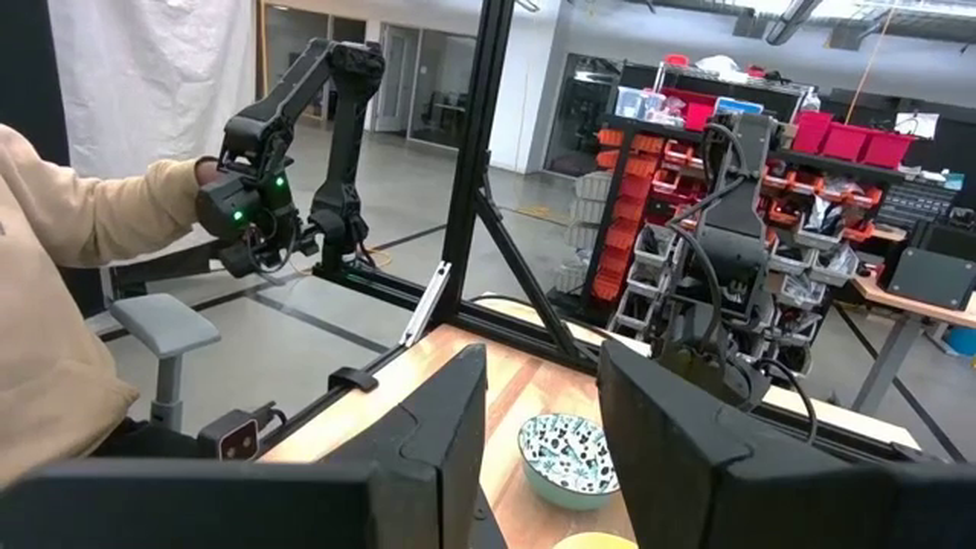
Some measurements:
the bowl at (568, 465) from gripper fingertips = 45 centimeters
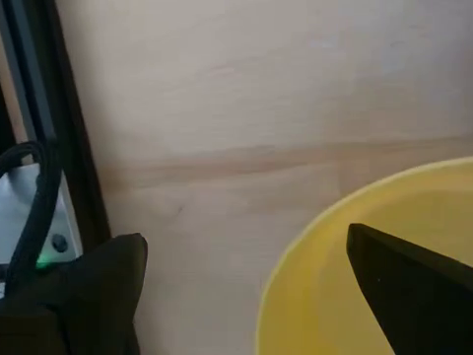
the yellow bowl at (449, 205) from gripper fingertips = 8 centimeters
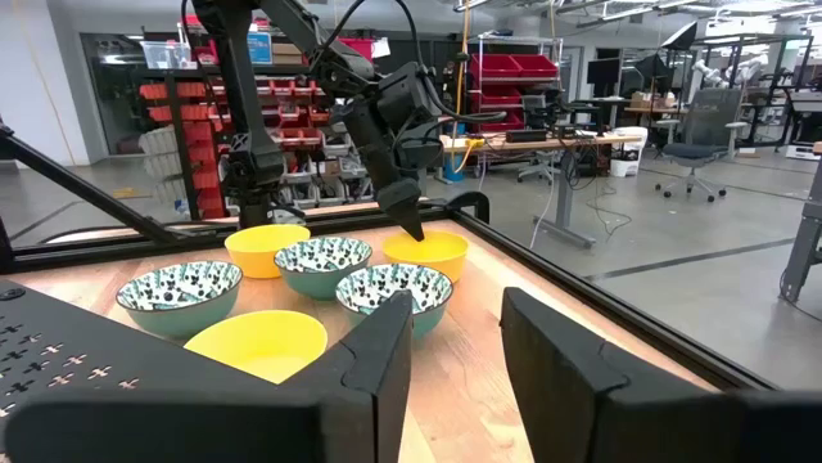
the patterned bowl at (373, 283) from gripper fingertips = 37 centimeters
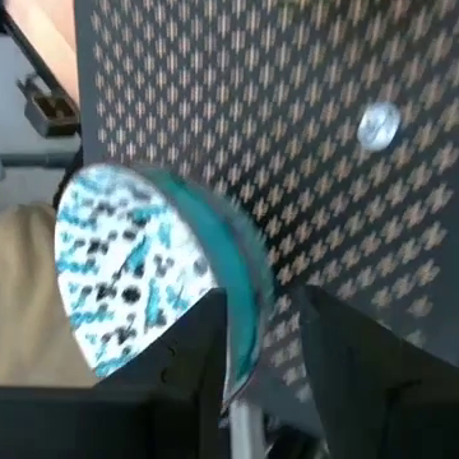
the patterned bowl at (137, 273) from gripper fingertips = 12 centimeters
